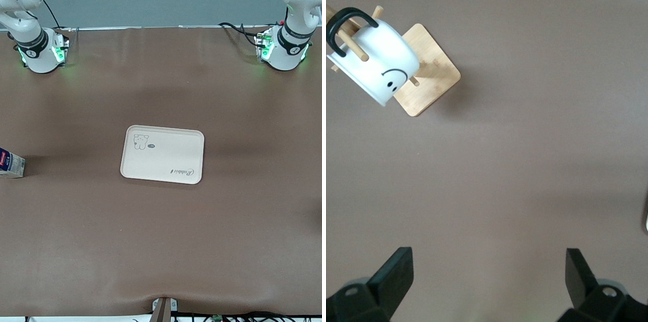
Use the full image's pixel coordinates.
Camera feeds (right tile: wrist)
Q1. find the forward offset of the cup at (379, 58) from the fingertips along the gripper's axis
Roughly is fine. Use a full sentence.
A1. Depth-wise, along the approach, the cup at (379, 58) lies in front of the fingers by 19 centimetres.

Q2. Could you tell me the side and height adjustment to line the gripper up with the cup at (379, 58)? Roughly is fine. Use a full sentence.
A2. The in-plane displacement between the gripper axis and the cup at (379, 58) amounts to 16 centimetres to the left and 19 centimetres up.

